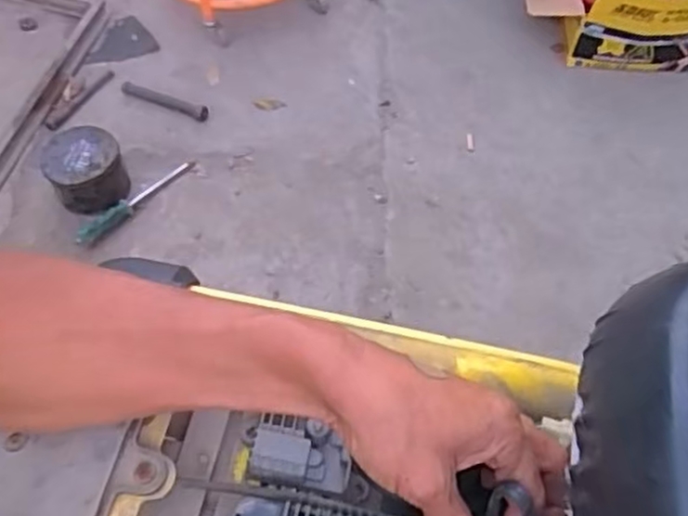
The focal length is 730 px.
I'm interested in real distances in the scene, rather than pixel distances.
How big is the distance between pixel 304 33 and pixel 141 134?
39.1 cm

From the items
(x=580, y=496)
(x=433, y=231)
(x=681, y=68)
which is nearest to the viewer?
(x=580, y=496)

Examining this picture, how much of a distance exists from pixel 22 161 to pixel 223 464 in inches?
36.78

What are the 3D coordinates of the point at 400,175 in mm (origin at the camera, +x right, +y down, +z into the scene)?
(97, -141, 1249)

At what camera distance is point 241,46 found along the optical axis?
1397 millimetres

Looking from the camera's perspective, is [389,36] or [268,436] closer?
[268,436]

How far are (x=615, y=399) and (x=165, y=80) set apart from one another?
118.6 centimetres

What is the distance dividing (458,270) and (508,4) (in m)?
0.593

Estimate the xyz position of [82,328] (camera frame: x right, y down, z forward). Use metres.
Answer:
(-0.135, 0.037, 0.375)

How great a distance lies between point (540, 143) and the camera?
1.265m

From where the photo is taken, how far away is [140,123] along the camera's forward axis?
1.287 m

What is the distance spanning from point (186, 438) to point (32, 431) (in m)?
0.096

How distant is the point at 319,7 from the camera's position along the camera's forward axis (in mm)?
1439

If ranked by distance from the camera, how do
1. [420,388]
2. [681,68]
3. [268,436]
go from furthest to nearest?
[681,68]
[268,436]
[420,388]

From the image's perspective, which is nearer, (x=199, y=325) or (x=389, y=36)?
(x=199, y=325)

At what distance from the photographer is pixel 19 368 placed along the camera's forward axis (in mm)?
377

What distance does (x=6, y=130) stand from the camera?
1235mm

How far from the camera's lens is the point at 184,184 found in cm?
124.2

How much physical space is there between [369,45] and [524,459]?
3.844 ft

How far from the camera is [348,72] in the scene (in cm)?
136.8

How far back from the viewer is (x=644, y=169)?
1273mm

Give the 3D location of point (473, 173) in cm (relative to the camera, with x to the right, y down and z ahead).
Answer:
(22.4, -14.6, 125.2)

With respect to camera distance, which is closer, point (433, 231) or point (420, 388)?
point (420, 388)
